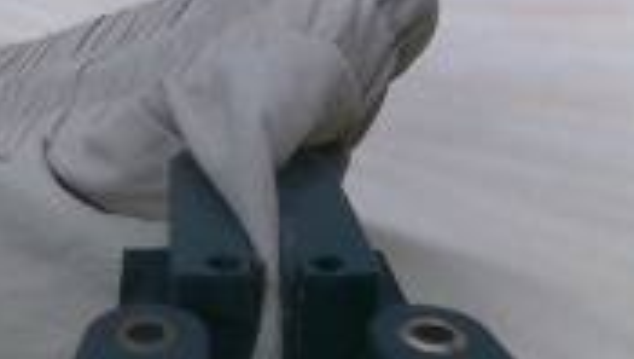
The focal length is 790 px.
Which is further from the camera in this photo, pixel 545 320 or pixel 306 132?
pixel 545 320

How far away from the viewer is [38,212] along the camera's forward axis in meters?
0.133

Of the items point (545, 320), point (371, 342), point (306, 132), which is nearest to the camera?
point (371, 342)

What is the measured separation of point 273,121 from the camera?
0.321 ft

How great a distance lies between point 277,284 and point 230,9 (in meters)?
0.063

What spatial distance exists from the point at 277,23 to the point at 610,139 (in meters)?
0.130

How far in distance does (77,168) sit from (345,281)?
73 mm

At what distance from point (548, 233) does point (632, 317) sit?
0.025 meters

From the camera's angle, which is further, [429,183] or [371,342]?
[429,183]

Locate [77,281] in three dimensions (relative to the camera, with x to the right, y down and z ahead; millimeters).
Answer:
(-40, 17, 129)

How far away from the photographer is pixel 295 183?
9.5 centimetres

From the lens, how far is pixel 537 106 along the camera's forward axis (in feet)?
0.728

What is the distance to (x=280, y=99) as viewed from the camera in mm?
99

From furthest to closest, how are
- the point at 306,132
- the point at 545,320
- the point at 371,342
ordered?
the point at 545,320 → the point at 306,132 → the point at 371,342

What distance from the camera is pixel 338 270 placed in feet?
0.256

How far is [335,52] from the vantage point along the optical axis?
0.340 ft

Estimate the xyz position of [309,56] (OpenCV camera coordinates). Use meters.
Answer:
(-0.001, -0.016, 0.102)

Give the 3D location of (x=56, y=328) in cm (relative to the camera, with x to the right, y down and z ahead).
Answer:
(-4.4, 2.5, 12.8)

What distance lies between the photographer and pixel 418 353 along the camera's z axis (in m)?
0.070

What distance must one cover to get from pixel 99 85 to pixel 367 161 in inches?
3.26

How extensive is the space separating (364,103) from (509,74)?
4.94 inches

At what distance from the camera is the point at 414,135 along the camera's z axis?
21.9 cm

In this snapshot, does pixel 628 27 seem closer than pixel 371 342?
No
